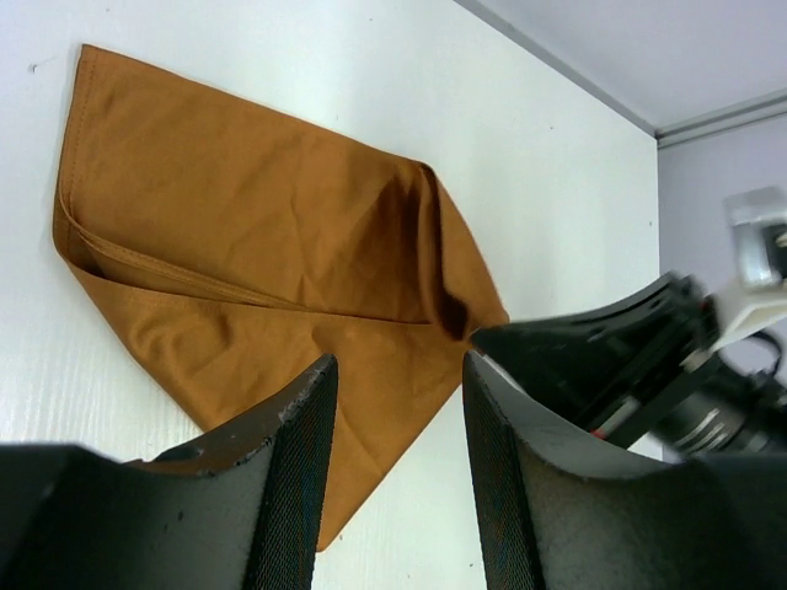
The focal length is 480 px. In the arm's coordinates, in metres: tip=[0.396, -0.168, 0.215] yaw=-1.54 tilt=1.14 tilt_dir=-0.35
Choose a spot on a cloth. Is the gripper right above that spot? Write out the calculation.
Cloth: pixel (244, 242)
Going straight down, the gripper lands at: (200, 359)
Offset right in the picture ≈ 0.025 m
Offset up in the picture ≈ 0.078 m
Picture right, in the arm's axes = (cos(yaw), sin(yaw)) = (cos(-1.54), sin(-1.54)) = (0.031, -1.000)
Picture up, in the arm's axes = (-sin(yaw), cos(yaw)) = (1.000, 0.031)
Move = offset right × picture right + offset up × picture up = 0.025 × (0.031, -1.000) + 0.078 × (1.000, 0.031) = (0.079, -0.023) m
New position = tip + move = (0.396, -0.168) + (0.079, -0.023) = (0.475, -0.191) m
Length of the move = √(0.079² + (-0.023)²) = 0.082 m
Lined up (within 0.02 m)? 0.082 ≥ 0.02, so no
